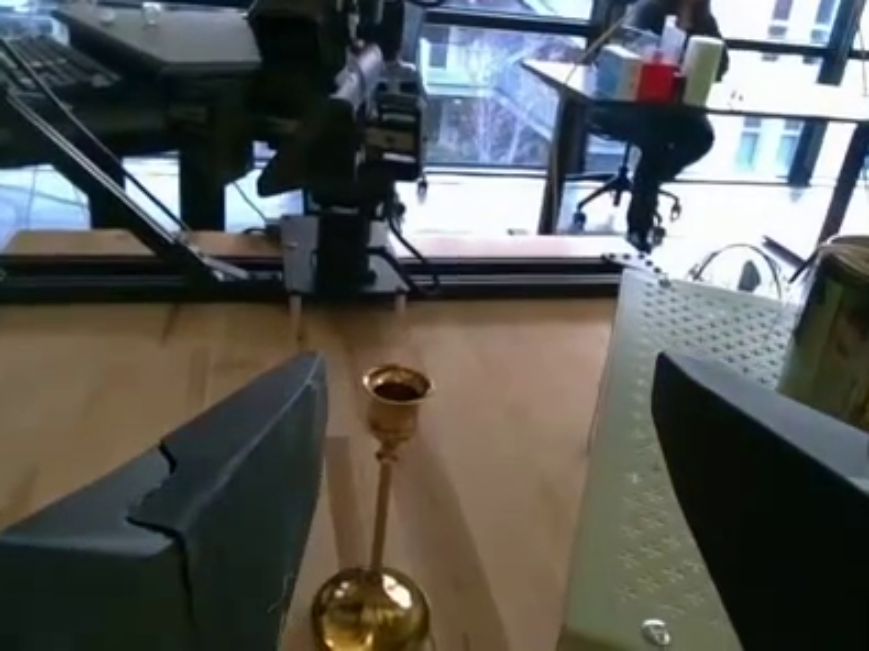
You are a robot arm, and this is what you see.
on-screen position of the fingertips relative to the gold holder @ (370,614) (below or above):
above
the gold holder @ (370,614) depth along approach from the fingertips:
20 cm
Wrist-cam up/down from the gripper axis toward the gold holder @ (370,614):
down
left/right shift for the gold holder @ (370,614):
left by 5 cm
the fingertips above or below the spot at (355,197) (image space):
below
